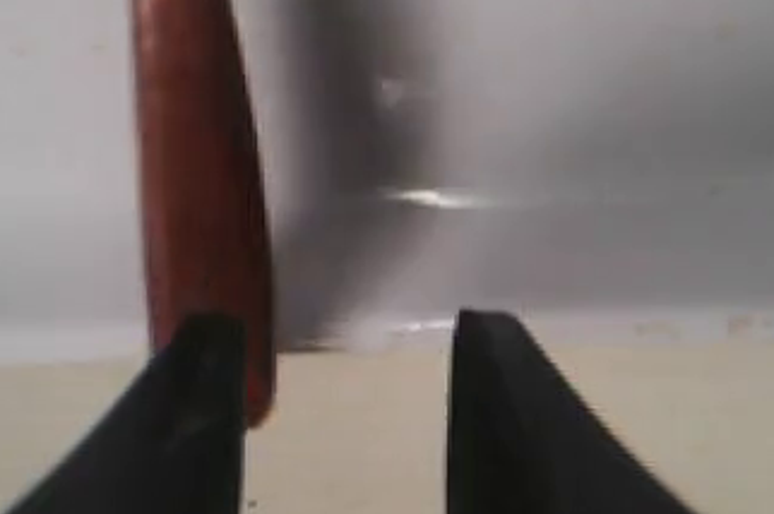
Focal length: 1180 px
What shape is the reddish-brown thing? It is long and narrow, with a rounded lower end.
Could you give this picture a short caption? Reddish-brown object near black gripper fingers
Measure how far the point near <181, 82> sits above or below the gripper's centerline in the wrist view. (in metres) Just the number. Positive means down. -0.033
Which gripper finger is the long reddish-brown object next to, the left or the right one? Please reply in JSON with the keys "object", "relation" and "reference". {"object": "long reddish-brown object", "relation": "next to", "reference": "left gripper finger"}
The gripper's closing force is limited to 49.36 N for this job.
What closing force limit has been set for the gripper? The gripper's closing force is limited to 49.36 N.
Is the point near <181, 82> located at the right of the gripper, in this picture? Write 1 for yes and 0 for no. 0
